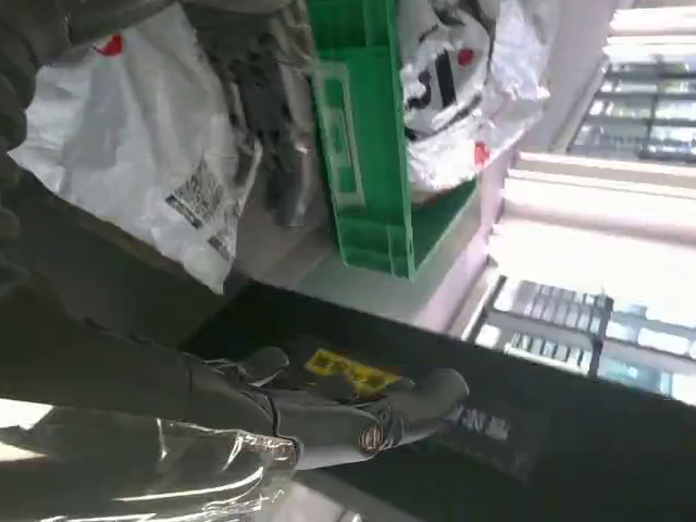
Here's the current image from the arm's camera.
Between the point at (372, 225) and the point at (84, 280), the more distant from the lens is the point at (372, 225).
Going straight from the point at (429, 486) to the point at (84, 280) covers 0.26 m.
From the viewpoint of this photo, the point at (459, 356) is 0.36 m away.
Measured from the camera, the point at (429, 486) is 0.28 m away.
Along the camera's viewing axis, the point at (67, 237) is 0.30 m out.
